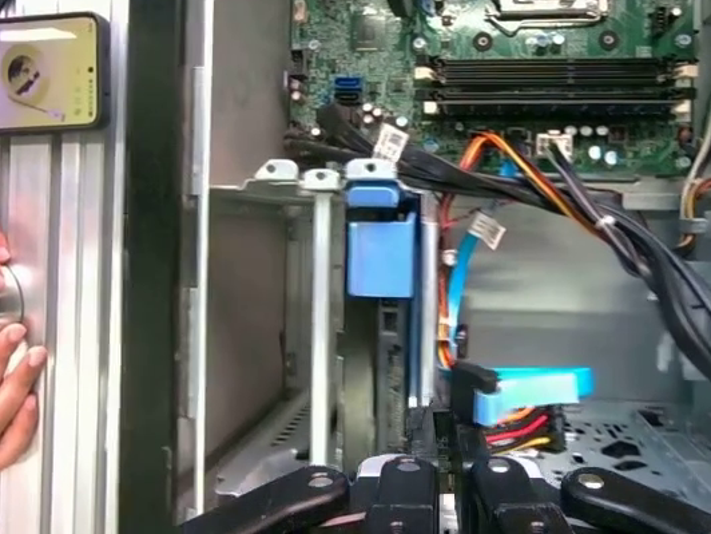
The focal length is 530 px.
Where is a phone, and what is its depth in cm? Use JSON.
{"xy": [47, 60], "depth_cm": 35.4}
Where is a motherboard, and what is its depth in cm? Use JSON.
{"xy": [528, 18], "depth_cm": 31.8}
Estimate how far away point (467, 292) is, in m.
0.339
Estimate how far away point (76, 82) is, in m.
0.351
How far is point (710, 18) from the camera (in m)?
0.314
